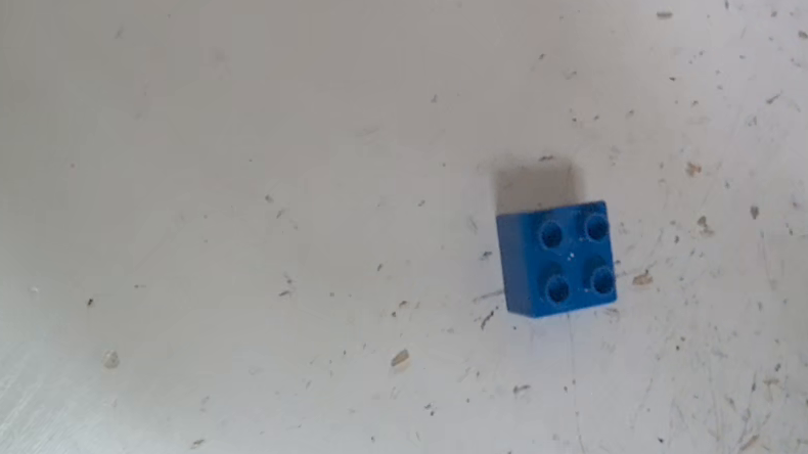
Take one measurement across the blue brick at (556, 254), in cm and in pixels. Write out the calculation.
True span ≈ 3.1 cm
Opposite edges: (550, 209), (564, 314)
Span in the image = √((564 − 550)² + (314 − 209)²) = 106 px
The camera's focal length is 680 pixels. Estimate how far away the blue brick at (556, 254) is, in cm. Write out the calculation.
Distance from the camera = focal length × true span / span in the image = 680 × 3.1 / 106 = 19.9 cm
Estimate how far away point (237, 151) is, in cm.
20.6
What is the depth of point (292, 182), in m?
0.211
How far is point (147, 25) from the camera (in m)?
0.198
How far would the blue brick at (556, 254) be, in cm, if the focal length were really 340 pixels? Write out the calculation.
Distance from the camera = focal length × true span / span in the image = 340 × 3.1 / 106 = 9.9 cm
